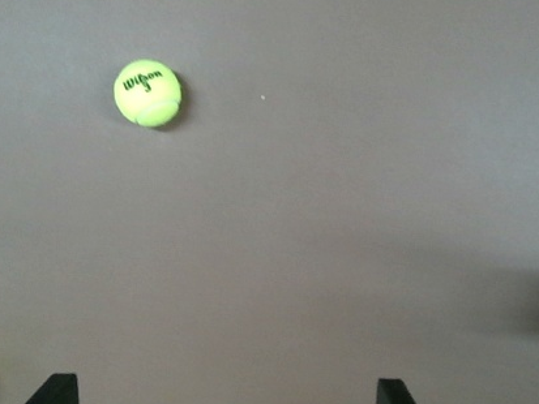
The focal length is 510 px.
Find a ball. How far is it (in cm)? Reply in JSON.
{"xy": [146, 86], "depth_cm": 51.2}
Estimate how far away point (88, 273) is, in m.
0.603
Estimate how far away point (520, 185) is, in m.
0.577
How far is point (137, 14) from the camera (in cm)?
56.2
